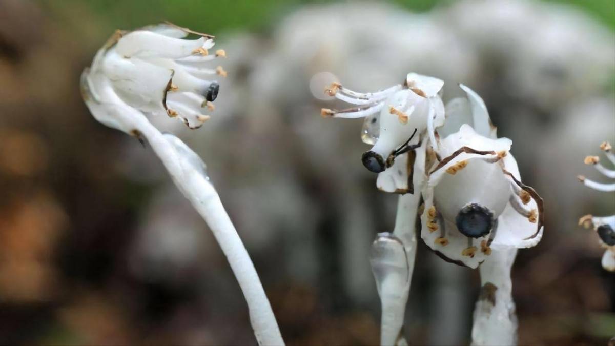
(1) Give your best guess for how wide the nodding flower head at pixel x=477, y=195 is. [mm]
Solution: 13 millimeters
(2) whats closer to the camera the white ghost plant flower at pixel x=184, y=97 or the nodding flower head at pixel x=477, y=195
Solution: the nodding flower head
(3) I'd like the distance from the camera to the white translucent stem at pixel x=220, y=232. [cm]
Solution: 11.7 centimeters
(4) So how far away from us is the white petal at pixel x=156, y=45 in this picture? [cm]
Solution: 11.2 centimeters
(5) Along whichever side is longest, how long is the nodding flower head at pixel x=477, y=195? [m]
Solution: 0.019 meters
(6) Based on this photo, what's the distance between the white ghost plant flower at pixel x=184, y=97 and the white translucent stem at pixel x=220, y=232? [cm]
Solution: 1.9 centimeters
